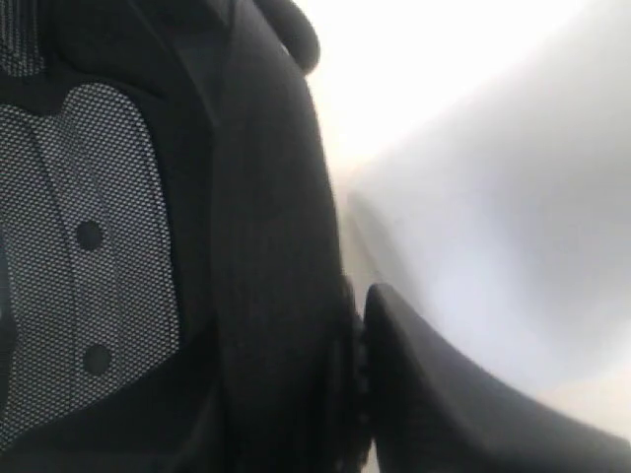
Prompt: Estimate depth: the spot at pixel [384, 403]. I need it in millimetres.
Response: 92

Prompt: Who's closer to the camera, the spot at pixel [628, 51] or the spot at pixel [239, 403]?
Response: spot at pixel [239, 403]

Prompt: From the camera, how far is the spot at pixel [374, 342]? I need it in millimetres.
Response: 100

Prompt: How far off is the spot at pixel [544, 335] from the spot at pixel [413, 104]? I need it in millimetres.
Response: 141

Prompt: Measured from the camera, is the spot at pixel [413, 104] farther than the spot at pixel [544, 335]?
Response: Yes.

